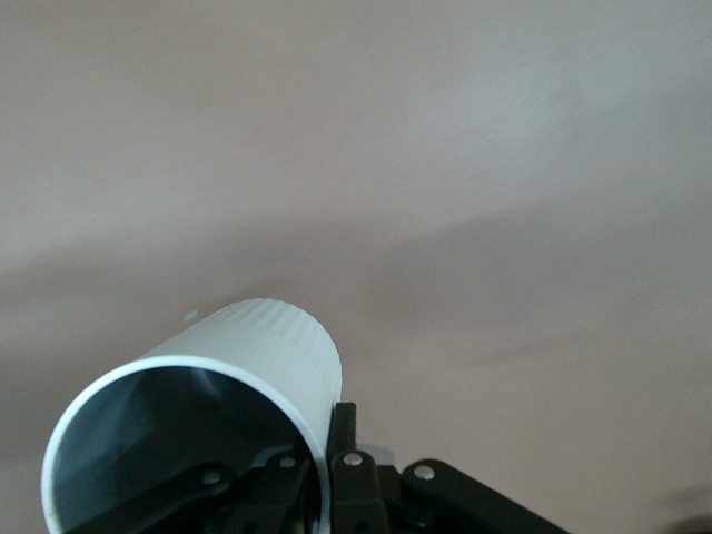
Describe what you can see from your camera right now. A white, hollow container with a ridged band near its far end is at the lower left, with its open end facing the camera. Black gripper fingers with metal screws are holding its wall. Behind it is a plain beige-grey surface with soft shadows and a patch of glare.
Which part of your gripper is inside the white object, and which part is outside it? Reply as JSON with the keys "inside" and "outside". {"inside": "left finger", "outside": "right finger"}
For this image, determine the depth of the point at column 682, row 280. It's 31.8cm away.
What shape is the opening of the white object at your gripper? Round
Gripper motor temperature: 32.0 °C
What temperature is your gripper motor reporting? The gripper motor is reporting 32.0 °C.
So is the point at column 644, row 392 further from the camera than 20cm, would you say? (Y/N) Y
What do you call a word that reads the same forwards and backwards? A word that reads the same in both directions is called a palindrome.
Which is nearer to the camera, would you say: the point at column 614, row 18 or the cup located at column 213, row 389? The cup located at column 213, row 389 is in front.
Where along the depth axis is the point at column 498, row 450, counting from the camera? The camera is 35.7cm from the point at column 498, row 450.
